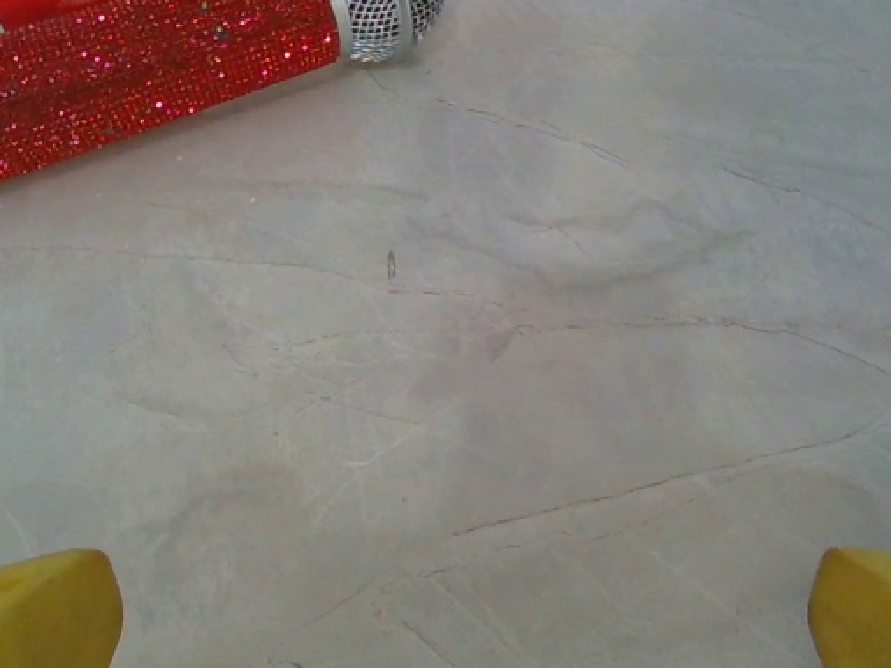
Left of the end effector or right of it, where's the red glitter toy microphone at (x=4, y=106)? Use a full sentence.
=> In the photo, the red glitter toy microphone at (x=4, y=106) is found to the left of the gripper.
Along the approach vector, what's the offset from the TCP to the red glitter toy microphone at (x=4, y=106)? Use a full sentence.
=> The forward distance from the fingertips along the gripper's axis to the red glitter toy microphone at (x=4, y=106) is 5.6 in.
